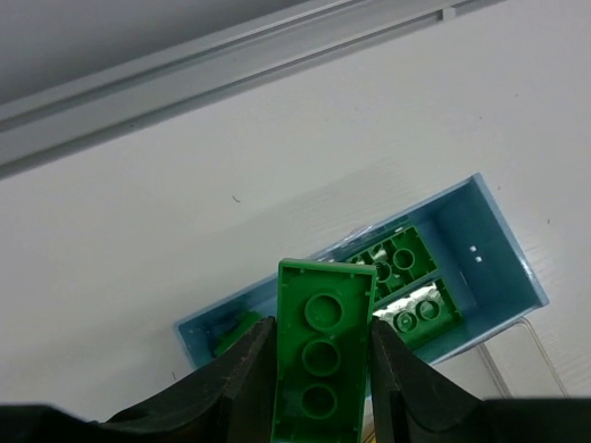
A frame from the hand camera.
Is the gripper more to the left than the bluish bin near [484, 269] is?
yes
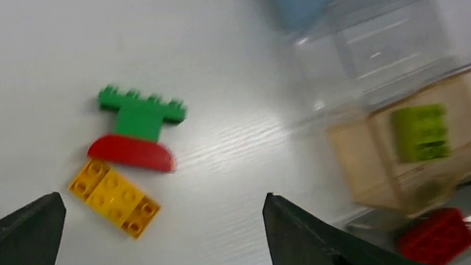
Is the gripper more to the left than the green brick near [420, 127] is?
yes
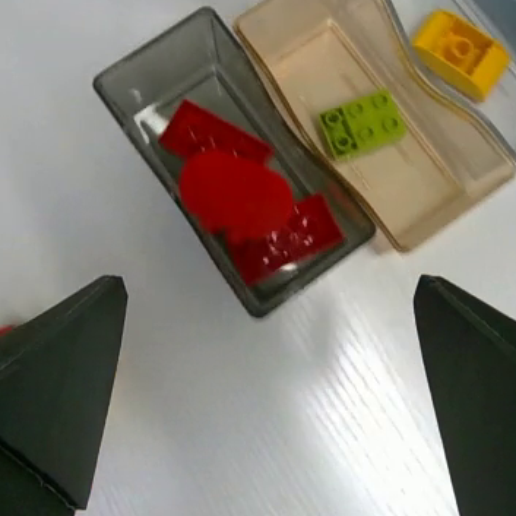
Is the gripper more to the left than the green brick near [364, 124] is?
yes
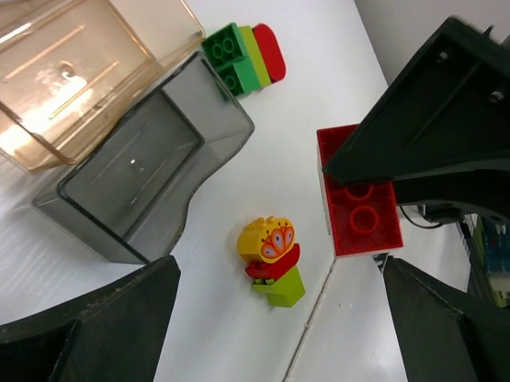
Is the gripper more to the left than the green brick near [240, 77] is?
no
